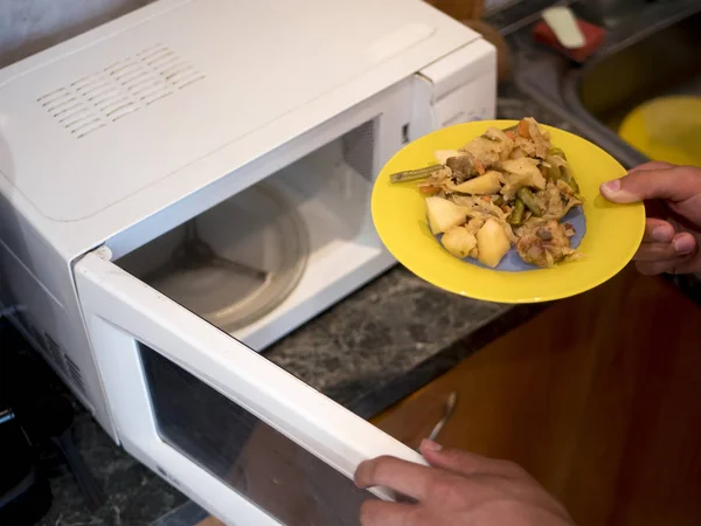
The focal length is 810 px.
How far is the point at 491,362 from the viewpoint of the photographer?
919 mm

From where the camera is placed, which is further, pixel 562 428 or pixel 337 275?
pixel 562 428

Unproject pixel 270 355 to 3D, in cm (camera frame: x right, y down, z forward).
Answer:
(-8, 10, 84)

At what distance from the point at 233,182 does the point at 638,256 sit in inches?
16.5

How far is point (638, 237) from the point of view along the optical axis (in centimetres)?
67

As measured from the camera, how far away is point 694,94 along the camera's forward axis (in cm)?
137

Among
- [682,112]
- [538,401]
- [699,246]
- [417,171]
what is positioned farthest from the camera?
[682,112]

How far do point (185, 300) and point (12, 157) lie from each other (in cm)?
22

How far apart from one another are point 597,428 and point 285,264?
570mm

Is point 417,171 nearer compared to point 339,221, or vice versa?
point 417,171

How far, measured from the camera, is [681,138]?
1.28 metres

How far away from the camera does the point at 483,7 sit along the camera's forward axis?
119cm

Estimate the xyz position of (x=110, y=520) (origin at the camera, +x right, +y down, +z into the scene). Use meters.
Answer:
(-0.22, 0.24, 0.76)

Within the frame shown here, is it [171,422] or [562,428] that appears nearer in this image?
[171,422]

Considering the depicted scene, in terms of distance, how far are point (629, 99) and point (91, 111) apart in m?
0.89

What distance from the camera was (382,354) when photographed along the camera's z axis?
84cm

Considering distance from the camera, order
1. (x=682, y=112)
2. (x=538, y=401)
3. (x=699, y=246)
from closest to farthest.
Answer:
(x=699, y=246) → (x=538, y=401) → (x=682, y=112)

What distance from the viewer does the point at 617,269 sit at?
0.64 metres

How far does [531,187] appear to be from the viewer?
2.30 feet

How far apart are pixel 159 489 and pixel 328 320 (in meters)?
0.24

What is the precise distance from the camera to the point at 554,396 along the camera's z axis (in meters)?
1.06

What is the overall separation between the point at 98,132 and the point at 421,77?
30 centimetres

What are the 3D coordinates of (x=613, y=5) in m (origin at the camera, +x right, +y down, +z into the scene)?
(0.42, -0.41, 1.28)
